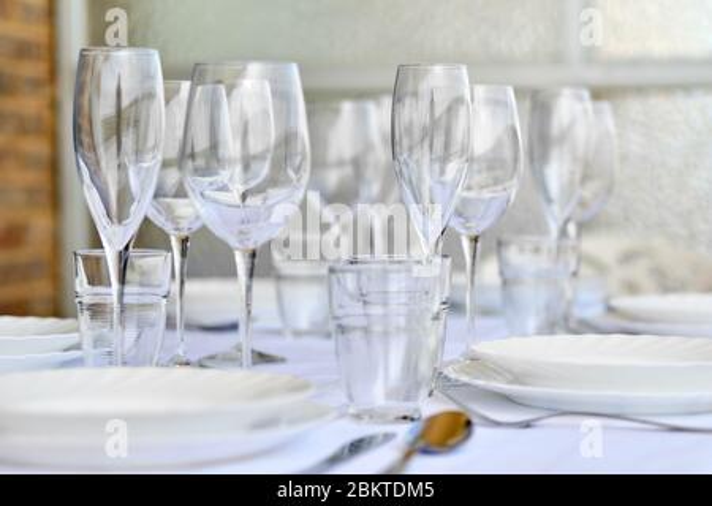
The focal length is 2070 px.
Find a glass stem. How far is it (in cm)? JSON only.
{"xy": [181, 285], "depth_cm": 151.6}
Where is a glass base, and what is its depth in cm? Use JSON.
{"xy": [238, 359], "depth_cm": 153.1}
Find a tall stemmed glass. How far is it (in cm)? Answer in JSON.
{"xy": [119, 149], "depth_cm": 131.2}
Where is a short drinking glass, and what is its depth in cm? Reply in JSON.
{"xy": [386, 332], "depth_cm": 119.4}
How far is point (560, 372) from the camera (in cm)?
124.9
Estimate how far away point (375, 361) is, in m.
1.197
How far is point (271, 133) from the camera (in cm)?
137.6
